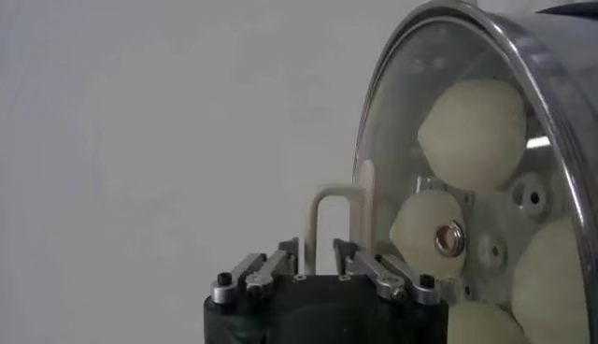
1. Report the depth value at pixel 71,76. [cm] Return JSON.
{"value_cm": 51.9}
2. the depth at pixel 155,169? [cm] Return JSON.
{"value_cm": 52.3}
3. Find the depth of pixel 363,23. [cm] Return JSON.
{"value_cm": 55.6}
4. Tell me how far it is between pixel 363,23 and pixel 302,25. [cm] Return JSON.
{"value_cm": 11.1}
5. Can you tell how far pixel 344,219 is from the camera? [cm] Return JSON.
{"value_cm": 54.4}
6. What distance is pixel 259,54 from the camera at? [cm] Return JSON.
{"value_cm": 53.8}
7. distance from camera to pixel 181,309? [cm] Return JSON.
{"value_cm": 51.7}
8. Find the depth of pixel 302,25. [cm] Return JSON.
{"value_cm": 54.6}
